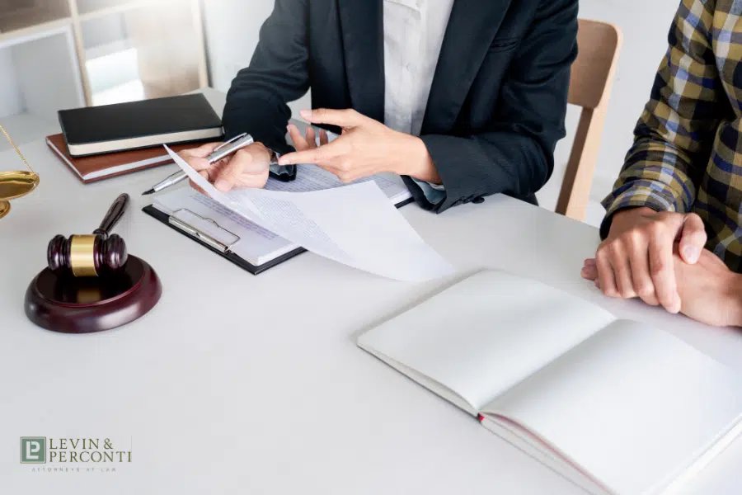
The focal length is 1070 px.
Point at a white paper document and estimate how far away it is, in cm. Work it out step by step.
Position in the image: (336, 225)
Edge pixels: (168, 151), (453, 267)
Size in the image = sqrt((453 - 168)^2 + (267 - 151)^2) = 308 px
Physical size ≈ 27.4 cm
Distance = focal length * physical size / size in the image = 1070 * 27.4 / 308 = 95.2 cm
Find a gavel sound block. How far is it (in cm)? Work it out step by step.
Position in the image: (91, 282)
Edge pixels: (25, 313), (141, 259)
Size in the image = sqrt((141 - 25)^2 + (313 - 259)^2) = 128 px
Physical size ≈ 10.3 cm
Distance = focal length * physical size / size in the image = 1070 * 10.3 / 128 = 86.1 cm
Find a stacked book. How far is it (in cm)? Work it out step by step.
Position in the image: (132, 135)
Edge pixels: (53, 150), (218, 117)
Size in the image = sqrt((218 - 53)^2 + (150 - 117)^2) = 168 px
Physical size ≈ 17.9 cm
Distance = focal length * physical size / size in the image = 1070 * 17.9 / 168 = 114.0 cm
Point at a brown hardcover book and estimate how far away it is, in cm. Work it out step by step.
Position in the image: (110, 160)
Edge pixels: (59, 158), (196, 145)
Size in the image = sqrt((196 - 59)^2 + (158 - 145)^2) = 138 px
Physical size ≈ 14.1 cm
Distance = focal length * physical size / size in the image = 1070 * 14.1 / 138 = 109.3 cm
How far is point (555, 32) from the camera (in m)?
1.098
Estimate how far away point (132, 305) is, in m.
0.866
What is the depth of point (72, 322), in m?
0.850
